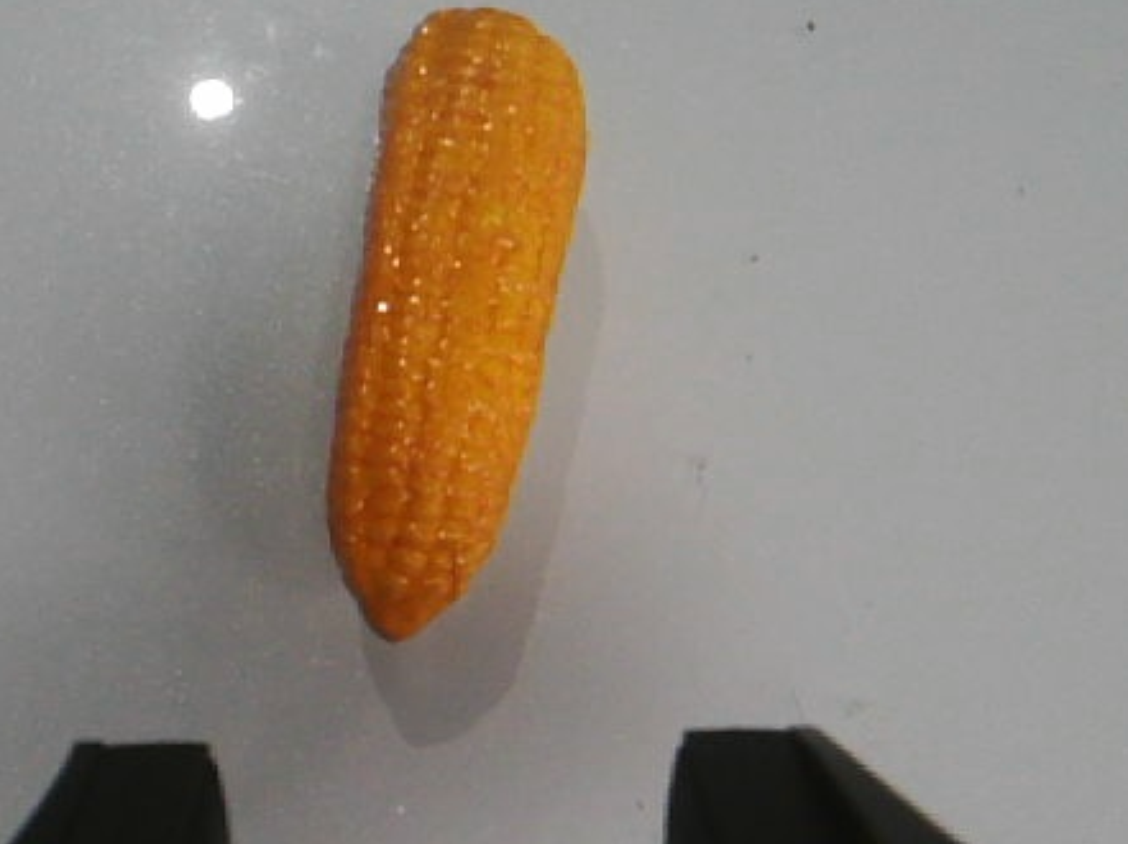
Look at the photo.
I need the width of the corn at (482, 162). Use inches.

approx. 1.5 in

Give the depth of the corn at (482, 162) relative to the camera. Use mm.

approx. 258 mm

